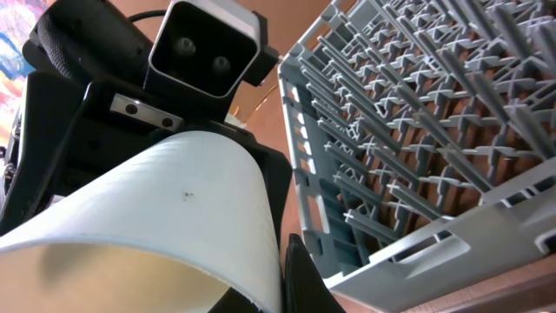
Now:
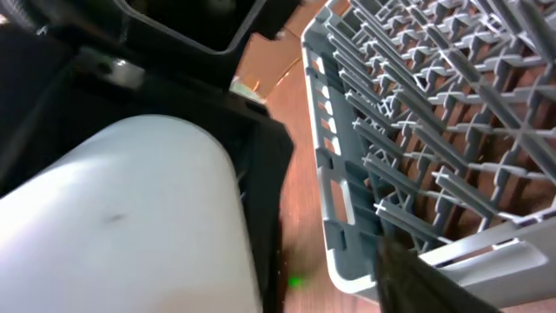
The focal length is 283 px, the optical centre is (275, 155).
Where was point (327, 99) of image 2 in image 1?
[303, 125]
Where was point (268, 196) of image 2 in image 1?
moved
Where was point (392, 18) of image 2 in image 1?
[355, 54]
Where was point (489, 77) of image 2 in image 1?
[432, 106]
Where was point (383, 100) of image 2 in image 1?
[351, 125]
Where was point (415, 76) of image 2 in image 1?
[376, 104]
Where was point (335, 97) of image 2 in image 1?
[309, 123]
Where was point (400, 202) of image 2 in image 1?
[367, 212]
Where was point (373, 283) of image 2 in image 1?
[345, 277]
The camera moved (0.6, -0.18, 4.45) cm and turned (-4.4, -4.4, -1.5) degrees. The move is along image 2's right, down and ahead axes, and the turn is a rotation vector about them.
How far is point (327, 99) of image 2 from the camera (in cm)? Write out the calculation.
Match in image 1: (303, 125)
Lens distortion: small
With the camera's turn undone = (303, 125) rotated by (4.4, 4.4, 1.5) degrees = (327, 103)
Disparity in y = 103 - 99 = 4 px, too small to triangulate
Depth ~ 42.5 cm
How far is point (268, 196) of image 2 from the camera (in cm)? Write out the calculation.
Match in image 1: it moved, so can't triangulate
Depth ~ 10.8 cm
